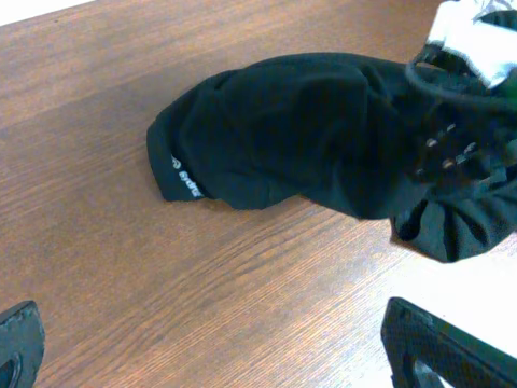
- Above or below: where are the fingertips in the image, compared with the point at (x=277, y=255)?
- below
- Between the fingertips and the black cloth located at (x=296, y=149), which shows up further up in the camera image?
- the black cloth located at (x=296, y=149)
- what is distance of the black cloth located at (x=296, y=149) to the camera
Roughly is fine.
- 341 millimeters
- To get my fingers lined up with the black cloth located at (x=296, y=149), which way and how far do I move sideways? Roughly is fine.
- 79 millimeters to the right
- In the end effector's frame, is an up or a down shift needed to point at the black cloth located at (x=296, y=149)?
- down
